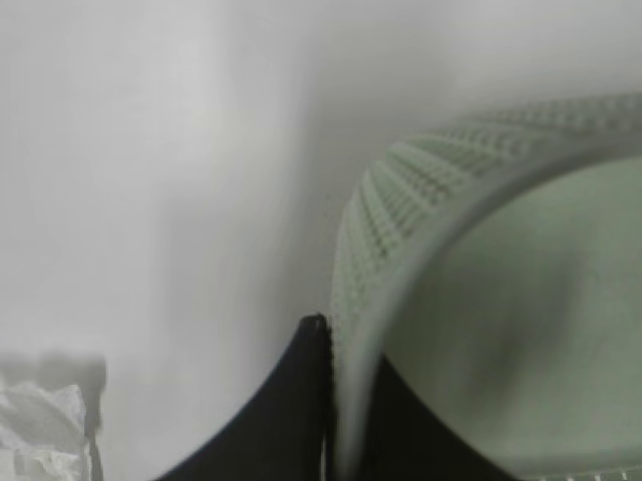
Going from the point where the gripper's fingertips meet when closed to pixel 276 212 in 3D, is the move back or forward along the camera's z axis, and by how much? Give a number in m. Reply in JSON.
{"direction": "forward", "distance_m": 0.075}

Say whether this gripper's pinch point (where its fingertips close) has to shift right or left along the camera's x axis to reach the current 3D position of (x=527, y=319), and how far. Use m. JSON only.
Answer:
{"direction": "right", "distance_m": 0.071}

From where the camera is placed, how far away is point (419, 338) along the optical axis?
0.555 ft

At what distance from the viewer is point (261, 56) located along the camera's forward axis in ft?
0.579

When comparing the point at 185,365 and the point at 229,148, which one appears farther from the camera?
the point at 185,365

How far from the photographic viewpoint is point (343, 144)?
0.621 feet

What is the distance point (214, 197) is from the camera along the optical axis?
0.191 metres

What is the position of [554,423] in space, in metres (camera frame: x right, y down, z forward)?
(0.086, 0.074, 0.184)

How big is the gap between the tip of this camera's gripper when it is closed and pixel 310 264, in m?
0.085

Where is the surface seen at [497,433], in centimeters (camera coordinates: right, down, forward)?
(6.4, 7.6, 18.0)

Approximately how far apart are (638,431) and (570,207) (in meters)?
0.093

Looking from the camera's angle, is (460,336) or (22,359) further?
(22,359)

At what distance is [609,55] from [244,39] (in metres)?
0.137

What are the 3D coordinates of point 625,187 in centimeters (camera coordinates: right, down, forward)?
(10.1, -1.2, 16.5)

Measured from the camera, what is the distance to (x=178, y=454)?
228mm

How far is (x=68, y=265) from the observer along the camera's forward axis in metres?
0.194

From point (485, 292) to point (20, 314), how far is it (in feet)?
0.589

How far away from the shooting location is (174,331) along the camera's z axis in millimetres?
208

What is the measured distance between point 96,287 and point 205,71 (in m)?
0.096

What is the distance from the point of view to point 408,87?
0.185 m

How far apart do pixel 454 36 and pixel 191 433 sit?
0.200 meters

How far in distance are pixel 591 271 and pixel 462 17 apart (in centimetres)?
10.1

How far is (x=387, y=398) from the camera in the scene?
0.270 feet

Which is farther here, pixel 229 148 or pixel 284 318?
pixel 284 318

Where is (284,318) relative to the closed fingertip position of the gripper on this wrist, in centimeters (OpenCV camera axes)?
(-1.8, 0.9, 9.1)
